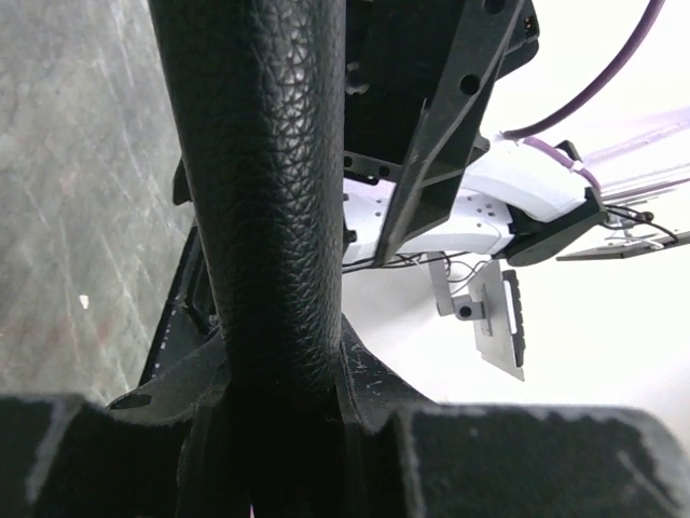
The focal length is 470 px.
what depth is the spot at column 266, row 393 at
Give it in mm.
78 mm
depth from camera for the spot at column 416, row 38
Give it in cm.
20.9 cm
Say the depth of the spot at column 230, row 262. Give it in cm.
6.7 cm
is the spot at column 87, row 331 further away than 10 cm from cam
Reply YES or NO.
YES
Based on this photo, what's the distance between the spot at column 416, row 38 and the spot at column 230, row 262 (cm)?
18.0 cm
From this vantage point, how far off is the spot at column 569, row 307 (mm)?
1070 mm
